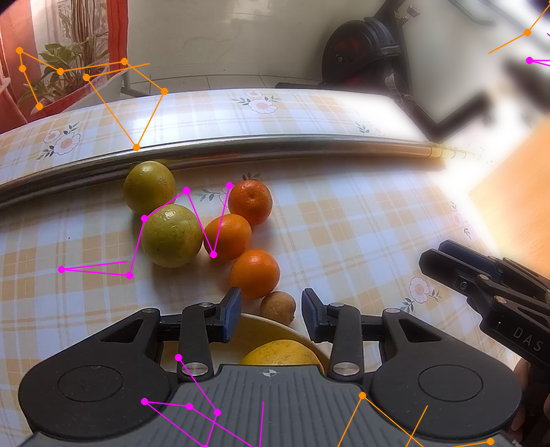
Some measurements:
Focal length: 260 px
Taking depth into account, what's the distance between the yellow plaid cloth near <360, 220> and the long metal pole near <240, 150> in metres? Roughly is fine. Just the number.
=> 0.15
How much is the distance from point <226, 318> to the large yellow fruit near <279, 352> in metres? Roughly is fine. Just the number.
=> 0.06
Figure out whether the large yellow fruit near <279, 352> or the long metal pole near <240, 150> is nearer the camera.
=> large yellow fruit
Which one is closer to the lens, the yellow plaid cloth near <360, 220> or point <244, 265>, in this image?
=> point <244, 265>
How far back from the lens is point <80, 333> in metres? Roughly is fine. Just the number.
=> 0.15
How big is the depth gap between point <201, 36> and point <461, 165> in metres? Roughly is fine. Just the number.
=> 0.53
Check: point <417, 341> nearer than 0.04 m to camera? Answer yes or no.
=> no
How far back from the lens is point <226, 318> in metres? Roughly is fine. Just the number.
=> 0.10
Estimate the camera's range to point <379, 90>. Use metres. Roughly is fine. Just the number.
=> 0.84
